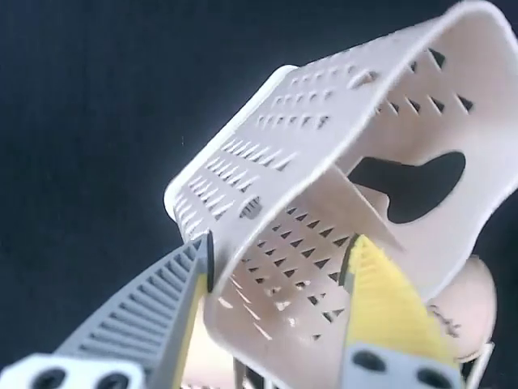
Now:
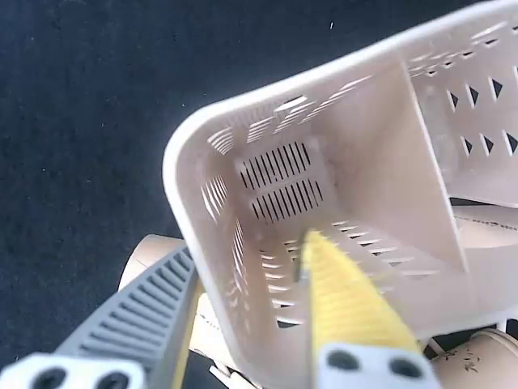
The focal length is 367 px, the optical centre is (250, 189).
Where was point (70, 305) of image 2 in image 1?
[58, 309]
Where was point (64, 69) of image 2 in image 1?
[86, 100]
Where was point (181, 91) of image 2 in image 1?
[186, 131]
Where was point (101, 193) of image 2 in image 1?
[103, 211]
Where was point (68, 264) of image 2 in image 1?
[62, 272]
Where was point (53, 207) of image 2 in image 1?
[57, 218]
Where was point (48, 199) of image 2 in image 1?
[53, 211]
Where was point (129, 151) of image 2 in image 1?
[133, 177]
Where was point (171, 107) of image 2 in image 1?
[175, 144]
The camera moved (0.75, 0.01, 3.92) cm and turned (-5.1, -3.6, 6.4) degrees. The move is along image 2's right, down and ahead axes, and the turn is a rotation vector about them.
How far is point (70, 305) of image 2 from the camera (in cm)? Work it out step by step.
Match in image 1: (58, 309)
Lens distortion: small
With the camera's turn undone = (58, 309) rotated by (5.1, 3.6, -6.4) degrees = (103, 289)
Shift in x = 103 - 70 = 33 px
Pixels from centre = 103 - 250 = -147 px
Depth = (focal length * move right - pixels from centre * move ahead) / shift = (367 * 0.75 - (-147) * 3.92) / 33 = (275.25 - (-576.24)) / 33 = 851.49 / 33 = 25.8 cm
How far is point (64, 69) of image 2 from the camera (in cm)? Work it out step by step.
Match in image 1: (86, 100)
Lens distortion: small
With the camera's turn undone = (86, 100) rotated by (5.1, 3.6, -6.4) degrees = (99, 85)
Shift in x = 99 - 64 = 35 px
Pixels from centre = 99 - 250 = -151 px
Depth = (focal length * move right - pixels from centre * move ahead) / shift = (367 * 0.75 - (-151) * 3.92) / 35 = (275.25 - (-591.92)) / 35 = 867.17 / 35 = 24.8 cm
